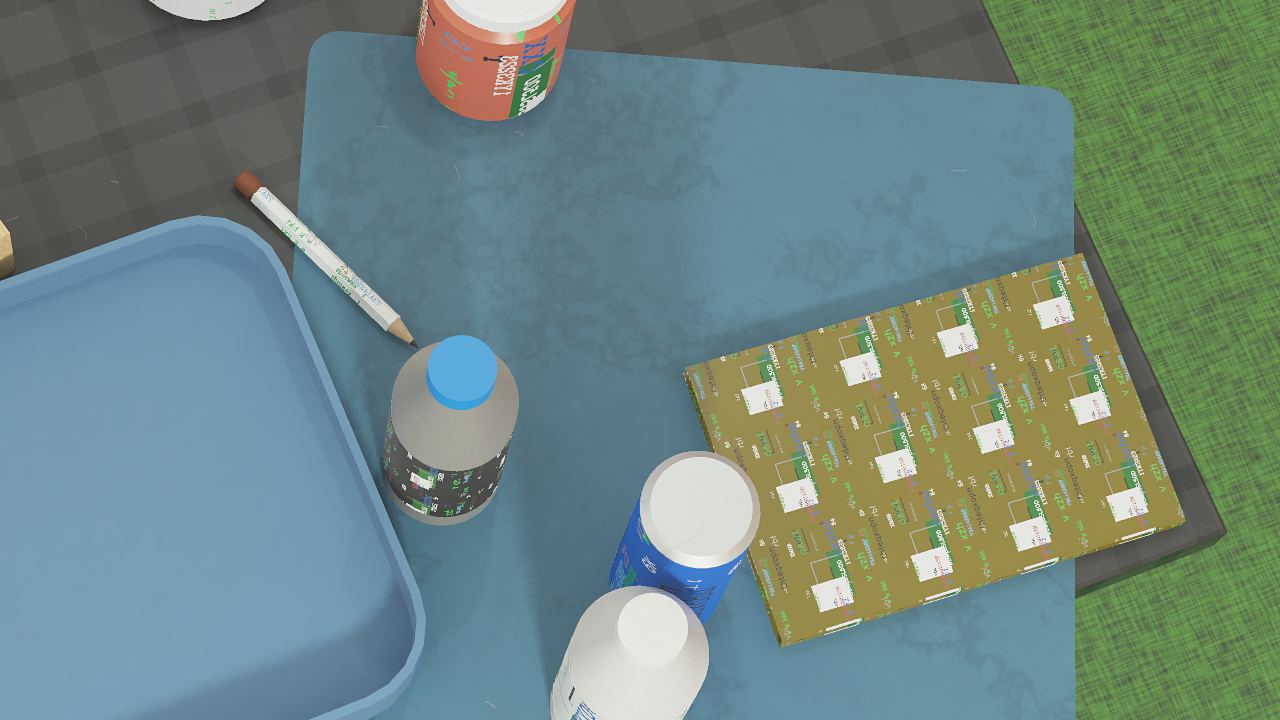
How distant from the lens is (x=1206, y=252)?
254.7 centimetres

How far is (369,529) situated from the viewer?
5.398ft

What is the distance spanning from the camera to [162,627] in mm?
1620

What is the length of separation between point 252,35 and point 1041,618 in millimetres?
475

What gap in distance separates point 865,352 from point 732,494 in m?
0.185

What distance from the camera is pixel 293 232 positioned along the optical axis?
66.15 inches

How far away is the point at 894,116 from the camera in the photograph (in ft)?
5.722

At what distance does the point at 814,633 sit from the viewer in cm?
164.8

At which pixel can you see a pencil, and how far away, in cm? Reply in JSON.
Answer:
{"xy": [322, 255], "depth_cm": 167.8}

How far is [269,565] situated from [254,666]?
48mm

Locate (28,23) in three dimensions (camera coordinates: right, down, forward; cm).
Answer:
(-29.7, -16.3, 170.8)

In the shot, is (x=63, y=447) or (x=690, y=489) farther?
(x=63, y=447)

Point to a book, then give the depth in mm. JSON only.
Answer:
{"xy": [935, 448], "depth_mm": 1683}

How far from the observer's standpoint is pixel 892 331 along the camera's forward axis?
1699 mm

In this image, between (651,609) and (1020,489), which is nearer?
(651,609)

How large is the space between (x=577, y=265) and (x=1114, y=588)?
86.6cm

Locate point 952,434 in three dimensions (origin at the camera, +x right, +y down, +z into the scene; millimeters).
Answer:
(150, 36, 1686)

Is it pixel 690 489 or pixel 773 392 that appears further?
pixel 773 392

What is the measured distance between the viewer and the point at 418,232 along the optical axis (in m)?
1.697
